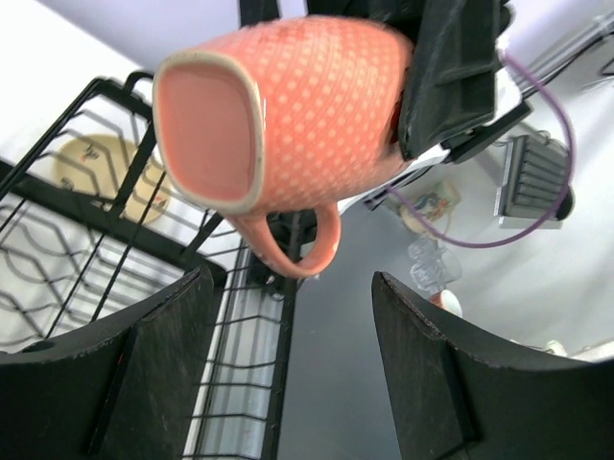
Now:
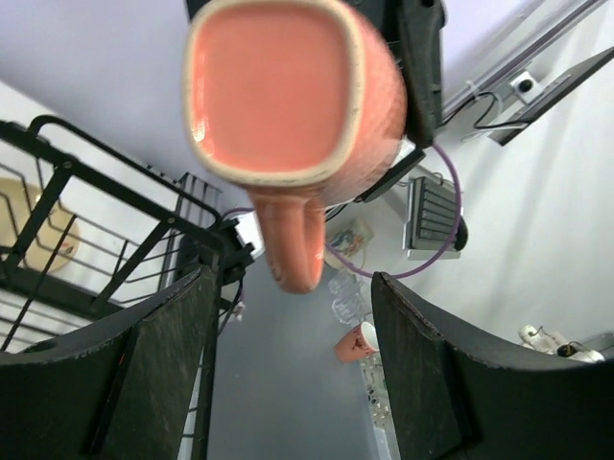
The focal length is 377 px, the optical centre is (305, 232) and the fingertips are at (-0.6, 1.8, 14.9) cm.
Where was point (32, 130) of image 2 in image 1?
[127, 87]
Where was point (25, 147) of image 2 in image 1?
[123, 102]
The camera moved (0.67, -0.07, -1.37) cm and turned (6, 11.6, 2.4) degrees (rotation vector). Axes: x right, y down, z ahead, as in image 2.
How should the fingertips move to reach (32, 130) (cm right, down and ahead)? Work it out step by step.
Match in image 1: (127, 87)
Lens distortion: small
Without the rotation = (127, 87) rotated by (-6, -11.6, -2.4) degrees = (25, 125)
Shift in x = 25 − 32 = -7 px, too small to triangulate
Depth by eye ≈ 28.0 cm
Right of the camera ≈ -20.6 cm
Down from the camera ≈ -7.7 cm
From the fingertips = (right, down, depth) − fingertips = (-20.6, -7.7, 28.0) − (-0.6, 1.8, 14.9) = (-20.0, -9.5, 13.1) cm
Is that point where the fingertips would close? no
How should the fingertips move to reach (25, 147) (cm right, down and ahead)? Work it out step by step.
Match in image 1: (123, 102)
Lens distortion: small
Without the rotation = (123, 102) rotated by (-6, -11.6, -2.4) degrees = (20, 141)
Shift in y = 141 − 147 = -6 px, too small to triangulate
Depth by eye ≈ 28.4 cm
Right of the camera ≈ -21.4 cm
Down from the camera ≈ -6.5 cm
From the fingertips = (right, down, depth) − fingertips = (-21.4, -6.5, 28.4) − (-0.6, 1.8, 14.9) = (-20.8, -8.3, 13.5) cm
Is that point where the fingertips would close? no
